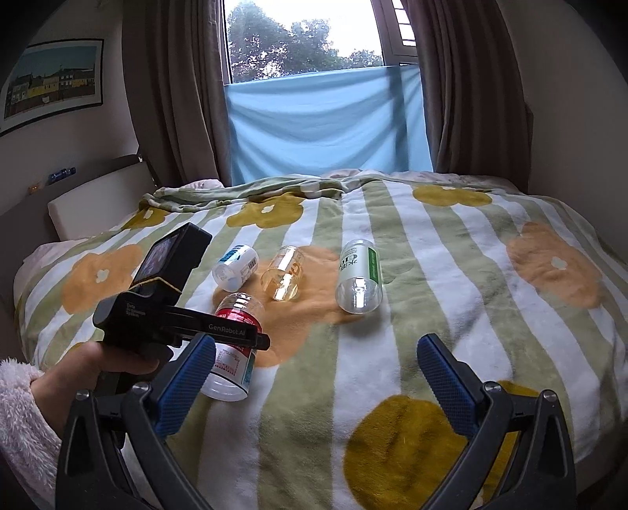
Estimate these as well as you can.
(1) How far does the camera sit from the spot at 245,281 (inches)? Digits only.
Solution: 17.2
(2) How far does the camera sit from the spot at 154,161 (inches)? Digits only.
Solution: 41.4
(3) How far does the camera sit from the spot at 352,106 (inches)? Digits only.
Solution: 40.2
(4) How far does the camera sit from the spot at 316,139 (inches)? Digits only.
Solution: 44.5
(5) How far does the camera sit from the spot at 199,195 (inches)? Digits only.
Solution: 33.6
(6) How far does the camera sit from the spot at 456,137 (inches)? Digits only.
Solution: 33.7
(7) Measure the straight-line distance from the spot at 199,195 to the spot at 154,161. [inches] Digits only.
Solution: 23.1
(8) Please give distance of the spot at 316,139 from the spot at 352,106. [inches] Digits only.
Solution: 10.3
